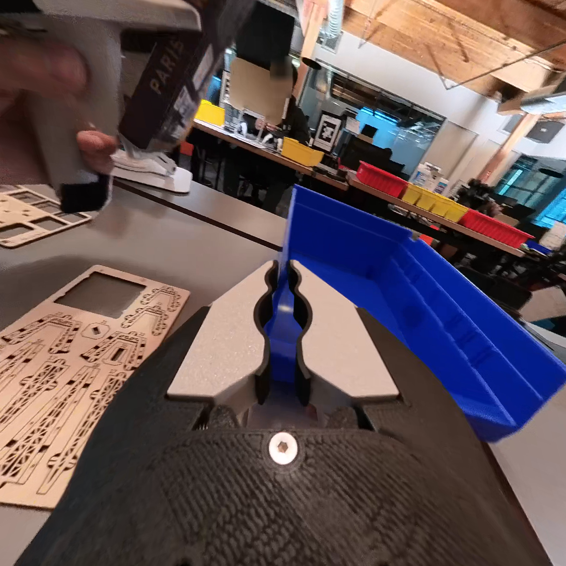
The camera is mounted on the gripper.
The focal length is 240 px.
So how much further back is the spot at (496, 365) than the spot at (289, 510), then? Answer in m. Round it.

Roughly 0.15 m farther from the camera.

checking depth order, the spot at (324, 125) or the spot at (190, 94) nearer the camera?

The spot at (190, 94) is closest.

Tell me which of the spot at (138, 379) and the spot at (416, 337) sits nearer to the lens.

The spot at (138, 379), I think.

How far off is the spot at (264, 184) from whoever took this picture? Answer in m. Round it.

That's 2.01 m.

If you measured straight from the spot at (416, 337) to the spot at (496, 365) with a ruler, what would you get? Answer in m. Round it.

That's roughly 0.09 m.

